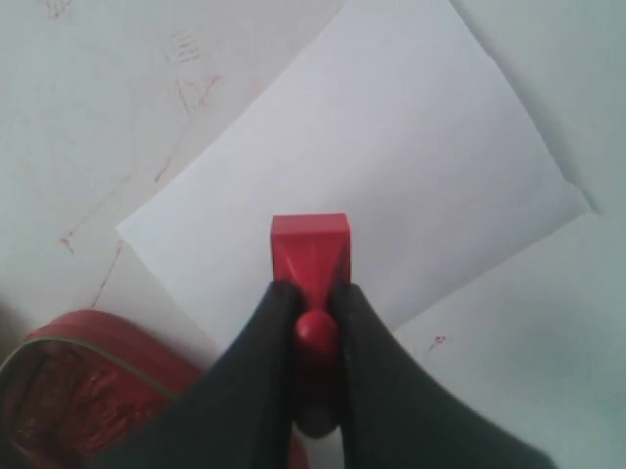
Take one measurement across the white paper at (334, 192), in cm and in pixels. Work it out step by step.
Real size ≈ 14.5 cm
Edge pixels: (173, 298), (507, 81)
Apparent size = √((507 - 173)² + (298 - 81)²) = 398 px
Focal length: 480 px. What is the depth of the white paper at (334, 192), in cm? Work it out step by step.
Distance = focal length × real size / apparent size = 480 × 14.5 / 398 = 17.5 cm
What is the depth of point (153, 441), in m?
0.061
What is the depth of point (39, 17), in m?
0.163
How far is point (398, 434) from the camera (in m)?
0.063
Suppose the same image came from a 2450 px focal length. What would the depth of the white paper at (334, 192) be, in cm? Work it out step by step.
Distance = focal length × real size / apparent size = 2450 × 14.5 / 398 = 89.3 cm
